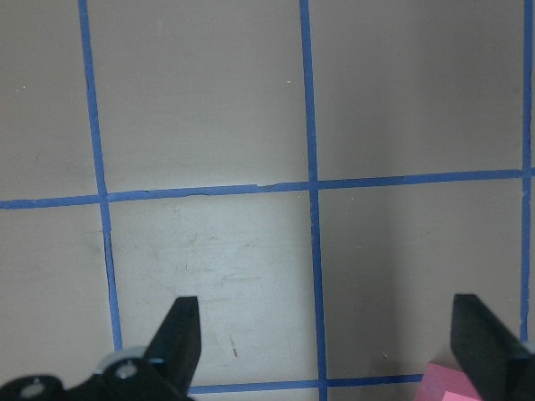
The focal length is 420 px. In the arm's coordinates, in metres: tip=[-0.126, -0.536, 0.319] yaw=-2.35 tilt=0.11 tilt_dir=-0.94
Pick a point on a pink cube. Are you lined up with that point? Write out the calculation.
Pink cube: pixel (446, 396)
Going straight down, the gripper lands at: (307, 208)
Error right in the picture: about 0.141 m
Error up in the picture: about -0.191 m
Picture right, in the arm's axes = (cos(yaw), sin(yaw)) = (cos(-2.35), sin(-2.35)) = (-0.703, -0.711)
Picture up, in the arm's axes = (-sin(yaw), cos(yaw)) = (0.711, -0.703)
Move = error right * picture right + error up * picture up = 0.141 * (-0.703, -0.711) + (-0.191) * (0.711, -0.703) = (-0.235, 0.034) m
Target = tip + move = (-0.126, -0.536) + (-0.235, 0.034) = (-0.361, -0.502) m
Length of the move = sqrt((-0.235)^2 + 0.034^2) = 0.237 m
Lined up (within 0.02 m)? 0.237 >= 0.02, so no
